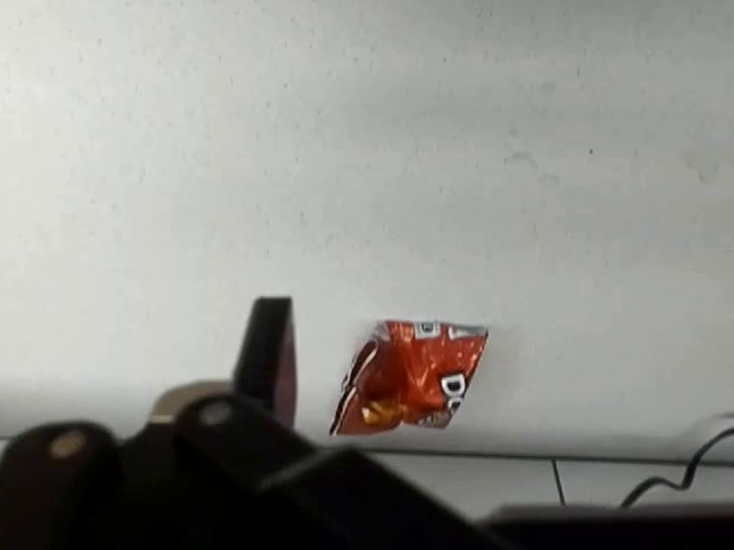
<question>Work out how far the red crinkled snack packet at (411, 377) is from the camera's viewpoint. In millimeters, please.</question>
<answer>Approx. 729 mm.</answer>
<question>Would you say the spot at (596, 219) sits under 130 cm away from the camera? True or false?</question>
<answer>True.</answer>
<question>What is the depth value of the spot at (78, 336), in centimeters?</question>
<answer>Approx. 77.1 cm.</answer>
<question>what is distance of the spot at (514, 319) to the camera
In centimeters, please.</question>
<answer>Approx. 75.2 cm.</answer>
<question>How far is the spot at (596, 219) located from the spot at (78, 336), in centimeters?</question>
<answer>Approx. 47.2 cm.</answer>
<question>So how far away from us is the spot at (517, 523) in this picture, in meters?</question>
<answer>Approx. 0.093 m.</answer>
